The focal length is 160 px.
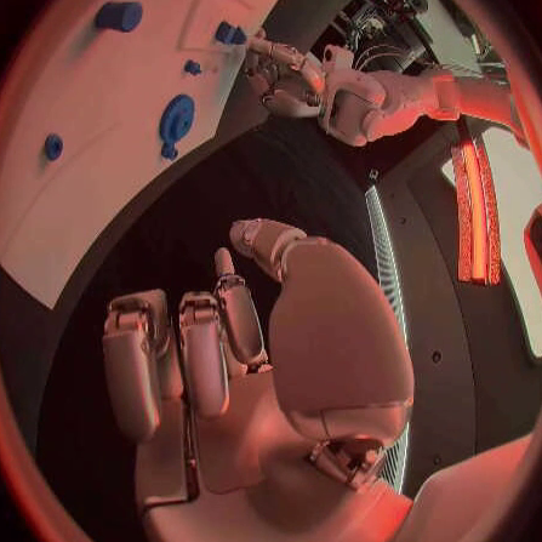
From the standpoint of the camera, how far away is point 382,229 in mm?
2051

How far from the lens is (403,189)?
182.5 cm

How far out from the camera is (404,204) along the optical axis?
1.769 m

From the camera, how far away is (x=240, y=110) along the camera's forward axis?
34.4 cm

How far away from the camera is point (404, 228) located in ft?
5.548

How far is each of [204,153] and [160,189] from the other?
5.39 inches

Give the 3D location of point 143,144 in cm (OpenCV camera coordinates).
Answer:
(-15.7, -12.6, 14.4)

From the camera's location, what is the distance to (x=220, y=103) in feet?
0.783

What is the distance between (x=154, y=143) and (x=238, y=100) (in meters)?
0.237

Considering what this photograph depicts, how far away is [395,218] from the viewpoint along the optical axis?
1.861 metres

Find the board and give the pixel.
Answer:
[96, 144]

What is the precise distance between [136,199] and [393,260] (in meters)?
2.344

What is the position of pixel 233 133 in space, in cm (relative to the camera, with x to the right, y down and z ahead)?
(-10.9, -31.7, 40.6)

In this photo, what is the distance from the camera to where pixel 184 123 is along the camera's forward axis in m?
0.172
